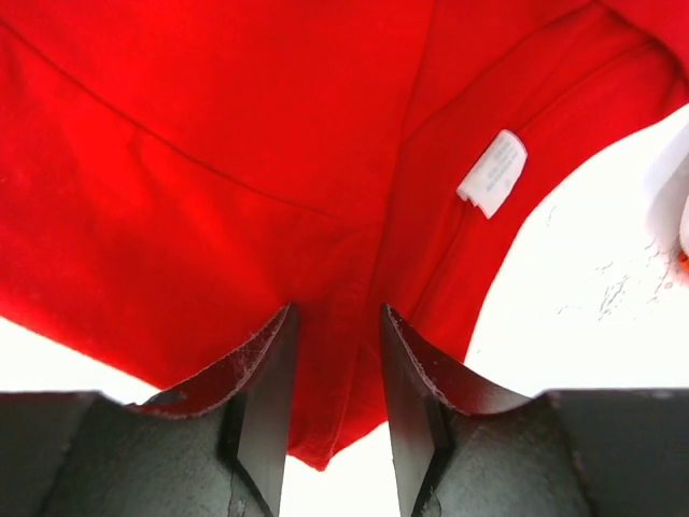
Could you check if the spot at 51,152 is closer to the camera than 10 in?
Yes
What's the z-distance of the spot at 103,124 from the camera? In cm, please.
Somewhere near 12.7 cm.
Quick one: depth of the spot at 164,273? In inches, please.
Around 5.6 in.
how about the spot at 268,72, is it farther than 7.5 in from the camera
No
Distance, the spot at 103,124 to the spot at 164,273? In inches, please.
roughly 1.9 in
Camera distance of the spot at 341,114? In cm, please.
13.5 cm or so.
